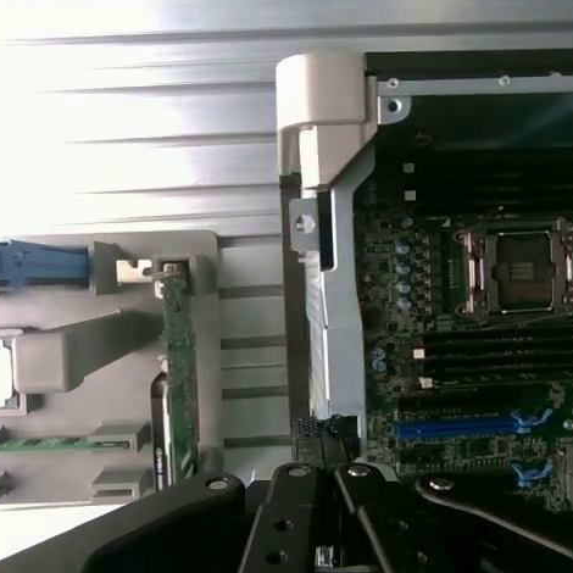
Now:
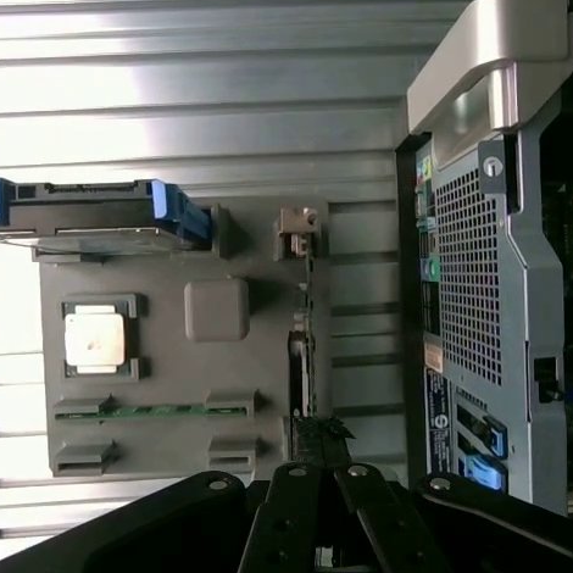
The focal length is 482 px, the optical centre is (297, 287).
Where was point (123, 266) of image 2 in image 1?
[14, 299]
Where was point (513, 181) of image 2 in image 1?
[329, 237]
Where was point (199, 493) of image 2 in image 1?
on the gripper
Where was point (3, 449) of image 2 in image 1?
out of view
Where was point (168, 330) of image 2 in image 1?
hidden
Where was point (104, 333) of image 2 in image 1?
out of view
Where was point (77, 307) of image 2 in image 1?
out of view
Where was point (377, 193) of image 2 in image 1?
[270, 226]
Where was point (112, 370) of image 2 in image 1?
[1, 403]
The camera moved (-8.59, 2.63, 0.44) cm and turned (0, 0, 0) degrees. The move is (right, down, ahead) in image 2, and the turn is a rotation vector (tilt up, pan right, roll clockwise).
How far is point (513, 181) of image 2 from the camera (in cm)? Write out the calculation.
Match in image 1: (329, 237)
Lens distortion: small
Corrected for the turn = (329, 237) rotated by (0, 0, 0) degrees = (329, 237)
Parallax in x = 329 − 513 = -184 px
Pixels from centre = 329 − 297 = 32 px
Depth = (focal length × move right − pixels from centre × move ahead) ÷ parallax = (482 × (-8.59) − 32 × 0.44) ÷ (-184) = (-4140.38 − 14.08) ÷ (-184) = -4154.46 ÷ (-184) = 22.6 cm
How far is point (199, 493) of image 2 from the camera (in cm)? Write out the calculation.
Match in image 1: it moves with the camera, so can't triangulate
Estimated depth ≈ 9.6 cm
